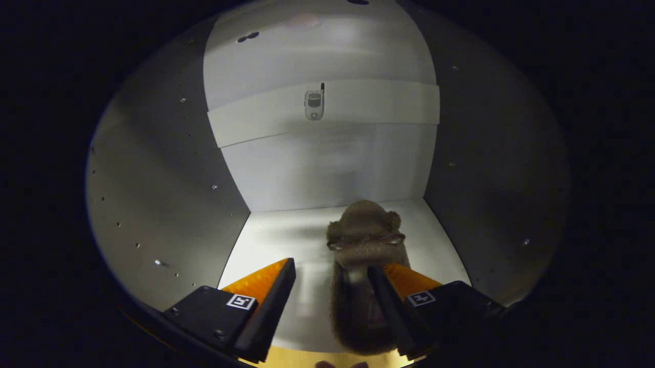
Question: Tell which is farther away: the spot at pixel (x=287, y=312) or the spot at pixel (x=226, y=211). Use a full sentence.
Answer: Of the spot at pixel (x=287, y=312) and the spot at pixel (x=226, y=211), the one with the larger depth is the spot at pixel (x=226, y=211).

Question: Has the spot at pixel (x=214, y=142) got more than 300 mm of space between it and the camera? Answer yes or no.
Answer: no

Question: Range to the spot at pixel (x=422, y=118)? Use a full sentence.
Answer: From where the picture was taken, the spot at pixel (x=422, y=118) is about 188 mm away.

Question: Can you tell how far the spot at pixel (x=302, y=121) is from the camera? Use a full sentence.
Answer: Along the camera's viewing axis, the spot at pixel (x=302, y=121) is 200 mm out.

Question: Is distance camera to the spot at pixel (x=308, y=286) smaller than 90 mm? Answer yes or no.
Answer: no

Question: Estimate how far from the lens the spot at pixel (x=257, y=101) is. Use a full sentence.
Answer: In this image, the depth of the spot at pixel (x=257, y=101) is roughly 178 mm.

